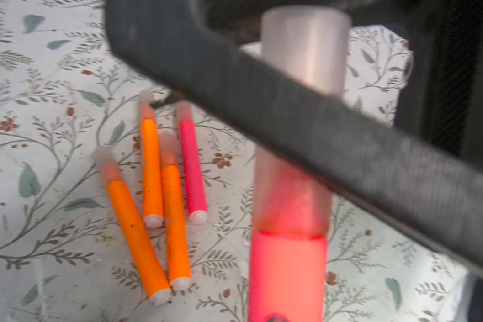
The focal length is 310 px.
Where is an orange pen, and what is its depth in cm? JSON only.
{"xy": [155, 281], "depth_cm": 21.8}
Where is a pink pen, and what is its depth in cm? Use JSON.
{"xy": [197, 208], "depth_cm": 25.1}
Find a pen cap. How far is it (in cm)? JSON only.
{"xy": [167, 136], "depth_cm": 28.3}
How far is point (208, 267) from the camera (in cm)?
24.4
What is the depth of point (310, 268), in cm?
5.8
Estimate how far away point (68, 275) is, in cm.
21.9
